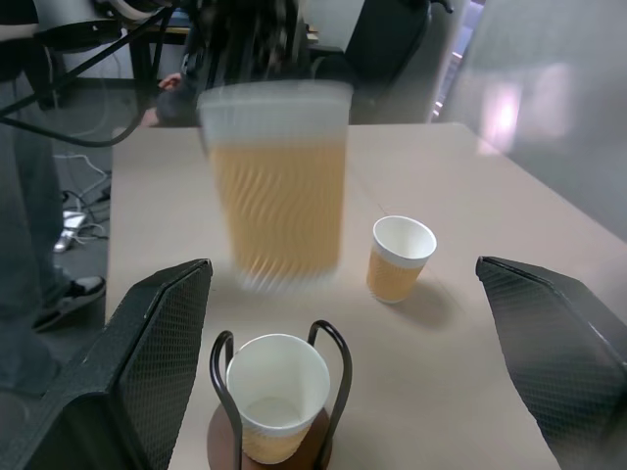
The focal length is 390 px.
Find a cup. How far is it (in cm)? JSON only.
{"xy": [404, 245], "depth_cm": 45.7}
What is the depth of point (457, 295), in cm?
48.7
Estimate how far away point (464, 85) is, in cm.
114.2
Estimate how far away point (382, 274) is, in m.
0.444
